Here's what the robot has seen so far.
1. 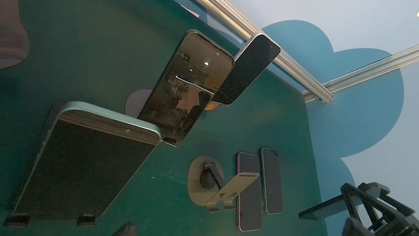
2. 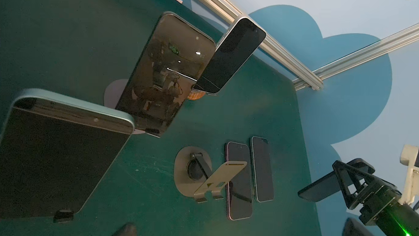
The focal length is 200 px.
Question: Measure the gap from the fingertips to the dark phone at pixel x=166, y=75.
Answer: 7.2in.

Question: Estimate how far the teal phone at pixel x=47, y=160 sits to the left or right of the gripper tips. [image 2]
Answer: Left 5.6in.

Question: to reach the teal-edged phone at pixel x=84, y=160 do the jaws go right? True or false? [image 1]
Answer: False.

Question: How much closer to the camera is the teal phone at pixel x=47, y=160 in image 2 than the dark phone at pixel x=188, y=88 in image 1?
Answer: 3.6in.

